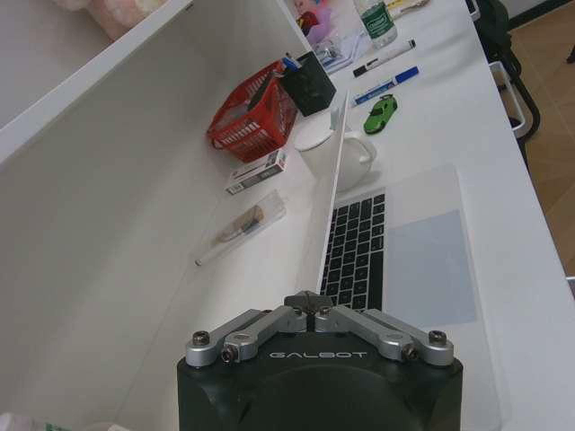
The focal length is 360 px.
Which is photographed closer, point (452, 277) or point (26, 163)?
point (452, 277)

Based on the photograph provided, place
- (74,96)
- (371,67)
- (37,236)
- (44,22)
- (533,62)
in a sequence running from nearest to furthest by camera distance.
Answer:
(74,96), (37,236), (44,22), (371,67), (533,62)

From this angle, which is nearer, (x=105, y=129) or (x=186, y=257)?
(x=105, y=129)

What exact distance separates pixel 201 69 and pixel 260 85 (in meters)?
0.153

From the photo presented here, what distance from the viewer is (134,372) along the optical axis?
55.7 cm

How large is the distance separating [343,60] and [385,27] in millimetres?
133

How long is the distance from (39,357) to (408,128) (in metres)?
0.622

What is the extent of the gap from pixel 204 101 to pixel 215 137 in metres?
0.147

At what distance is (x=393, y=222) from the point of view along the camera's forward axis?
43.5cm

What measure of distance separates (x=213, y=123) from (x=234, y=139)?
0.361 ft

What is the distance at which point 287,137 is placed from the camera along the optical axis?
822 millimetres

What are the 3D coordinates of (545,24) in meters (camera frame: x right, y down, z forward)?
(1.337, -1.016, 1.822)

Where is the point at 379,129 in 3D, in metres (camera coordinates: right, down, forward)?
(0.157, -0.156, 0.607)

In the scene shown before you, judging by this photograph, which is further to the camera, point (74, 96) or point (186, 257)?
point (186, 257)

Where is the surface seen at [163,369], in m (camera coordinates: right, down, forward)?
(-0.186, 0.224, 0.527)

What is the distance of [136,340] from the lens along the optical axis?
574mm

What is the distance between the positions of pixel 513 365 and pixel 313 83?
662 mm

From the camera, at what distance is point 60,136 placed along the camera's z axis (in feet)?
1.843

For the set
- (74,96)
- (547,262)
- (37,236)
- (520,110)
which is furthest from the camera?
(520,110)

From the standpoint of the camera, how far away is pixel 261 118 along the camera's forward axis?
74.6 cm

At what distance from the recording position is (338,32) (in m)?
1.125

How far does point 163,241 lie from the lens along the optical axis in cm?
66.8

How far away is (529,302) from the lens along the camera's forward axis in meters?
0.296
